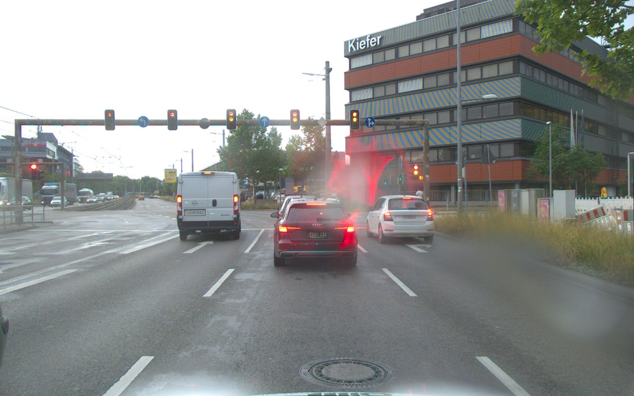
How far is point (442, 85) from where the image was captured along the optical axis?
59.2 metres

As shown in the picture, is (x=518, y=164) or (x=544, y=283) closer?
(x=544, y=283)

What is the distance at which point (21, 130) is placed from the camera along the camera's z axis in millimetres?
28285

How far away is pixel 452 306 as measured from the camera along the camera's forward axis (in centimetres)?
737

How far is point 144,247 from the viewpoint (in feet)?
50.6

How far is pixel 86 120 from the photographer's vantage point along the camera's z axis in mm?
28422

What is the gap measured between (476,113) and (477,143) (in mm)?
8736

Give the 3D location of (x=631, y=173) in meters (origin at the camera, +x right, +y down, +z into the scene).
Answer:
(15.44, -1.00, 26.62)

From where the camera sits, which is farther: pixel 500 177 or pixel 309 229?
pixel 500 177

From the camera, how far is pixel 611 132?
73.3 m

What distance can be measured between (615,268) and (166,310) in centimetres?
748

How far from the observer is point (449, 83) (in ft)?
192

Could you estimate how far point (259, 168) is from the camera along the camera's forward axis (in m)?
58.6

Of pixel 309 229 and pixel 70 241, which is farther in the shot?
pixel 70 241

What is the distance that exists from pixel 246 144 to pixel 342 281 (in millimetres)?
51417

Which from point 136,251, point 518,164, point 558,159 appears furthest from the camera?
point 518,164

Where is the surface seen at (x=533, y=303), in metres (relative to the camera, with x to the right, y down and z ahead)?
(2.96, 1.45, 7.48)

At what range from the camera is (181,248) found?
48.6 ft

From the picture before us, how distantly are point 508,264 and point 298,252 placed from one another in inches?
184

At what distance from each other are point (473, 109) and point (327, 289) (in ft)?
186

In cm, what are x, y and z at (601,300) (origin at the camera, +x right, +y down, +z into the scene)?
(406, 146, 775)

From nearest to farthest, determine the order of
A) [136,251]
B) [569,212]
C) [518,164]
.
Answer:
[136,251] < [569,212] < [518,164]

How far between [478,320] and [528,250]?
688cm
